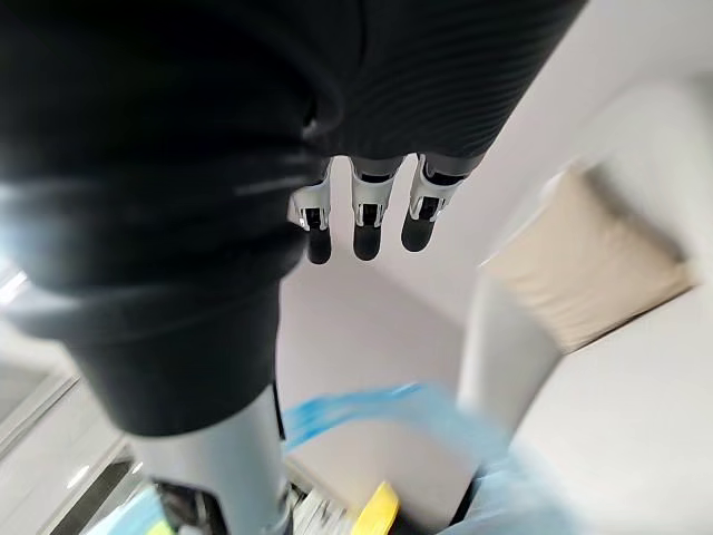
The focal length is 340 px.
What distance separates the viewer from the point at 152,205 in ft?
0.147

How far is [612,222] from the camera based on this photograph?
660 millimetres

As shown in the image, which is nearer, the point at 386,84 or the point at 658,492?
the point at 386,84

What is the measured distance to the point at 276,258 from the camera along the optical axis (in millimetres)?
58

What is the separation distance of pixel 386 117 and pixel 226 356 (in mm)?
56

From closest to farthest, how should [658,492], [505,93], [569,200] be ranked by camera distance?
[505,93]
[658,492]
[569,200]

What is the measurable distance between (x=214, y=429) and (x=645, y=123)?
0.841 metres

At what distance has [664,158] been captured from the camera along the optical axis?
0.587 metres

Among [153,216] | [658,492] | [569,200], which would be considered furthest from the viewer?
[569,200]

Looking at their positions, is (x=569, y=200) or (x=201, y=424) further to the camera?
(x=569, y=200)

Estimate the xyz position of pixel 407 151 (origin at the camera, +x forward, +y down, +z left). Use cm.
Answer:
(8.3, -3.2, -1.5)

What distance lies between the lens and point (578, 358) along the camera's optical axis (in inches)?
31.35

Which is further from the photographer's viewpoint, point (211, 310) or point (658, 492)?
point (658, 492)

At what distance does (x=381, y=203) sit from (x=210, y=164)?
0.124 meters

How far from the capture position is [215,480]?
6.2cm

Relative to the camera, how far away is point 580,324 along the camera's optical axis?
81.5 cm

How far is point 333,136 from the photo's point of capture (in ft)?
0.232

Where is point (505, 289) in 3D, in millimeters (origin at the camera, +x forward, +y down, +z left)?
(943, 25, -447)

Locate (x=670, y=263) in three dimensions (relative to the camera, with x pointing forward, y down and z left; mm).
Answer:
(615, -31, -601)

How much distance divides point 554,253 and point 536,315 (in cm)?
20.0

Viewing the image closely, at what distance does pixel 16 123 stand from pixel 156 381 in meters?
0.038

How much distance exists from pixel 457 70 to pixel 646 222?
0.799 meters

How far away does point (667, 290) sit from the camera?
63.3 centimetres
